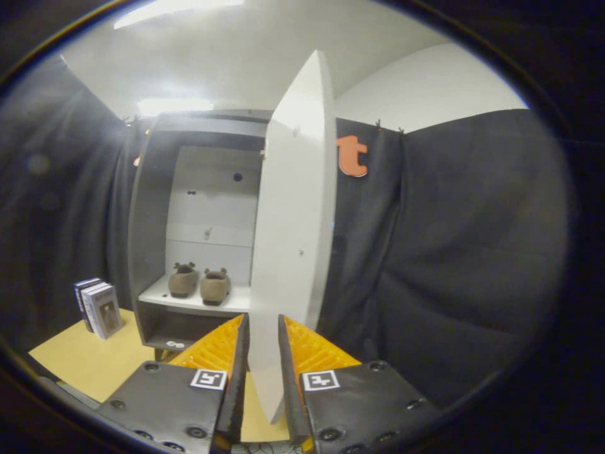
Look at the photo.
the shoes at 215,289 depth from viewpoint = 48 cm
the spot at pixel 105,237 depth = 71 cm
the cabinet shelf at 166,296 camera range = 44 cm
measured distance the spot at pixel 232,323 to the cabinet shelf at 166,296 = 47 cm
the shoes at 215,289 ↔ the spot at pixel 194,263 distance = 28 cm
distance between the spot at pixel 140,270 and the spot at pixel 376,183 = 101 cm
